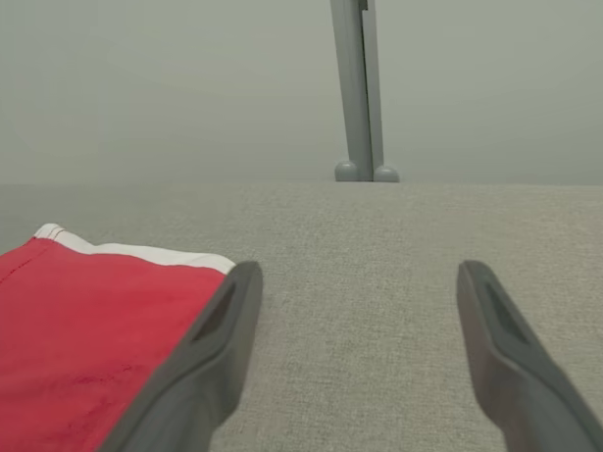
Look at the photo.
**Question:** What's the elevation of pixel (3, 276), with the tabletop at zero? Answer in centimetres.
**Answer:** Measured up from the tabletop, pixel (3, 276) is at 4.7 cm.

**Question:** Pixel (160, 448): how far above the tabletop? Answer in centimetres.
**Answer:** Pixel (160, 448) is 14.7 cm above the tabletop.

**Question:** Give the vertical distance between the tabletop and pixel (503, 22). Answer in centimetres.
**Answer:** Relative to the tabletop, the height of pixel (503, 22) is 9.2 cm.

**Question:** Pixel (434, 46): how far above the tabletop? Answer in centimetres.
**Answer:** Measured up from the tabletop, pixel (434, 46) is at 6.4 cm.

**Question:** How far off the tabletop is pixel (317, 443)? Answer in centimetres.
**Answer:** Measured up from the tabletop, pixel (317, 443) is at 0.0 cm.

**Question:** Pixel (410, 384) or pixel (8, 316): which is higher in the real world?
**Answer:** Of pixel (410, 384) and pixel (8, 316), pixel (8, 316) is higher.

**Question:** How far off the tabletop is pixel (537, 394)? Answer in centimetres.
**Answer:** Pixel (537, 394) is 14.2 cm above the tabletop.

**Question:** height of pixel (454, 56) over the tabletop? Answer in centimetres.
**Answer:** Pixel (454, 56) is 5.1 cm above the tabletop.

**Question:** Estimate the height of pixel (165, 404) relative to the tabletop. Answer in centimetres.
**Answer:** Measured up from the tabletop, pixel (165, 404) is at 14.7 cm.

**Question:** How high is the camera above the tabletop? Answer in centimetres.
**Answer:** The lens's height over the tabletop is 20.4 cm.

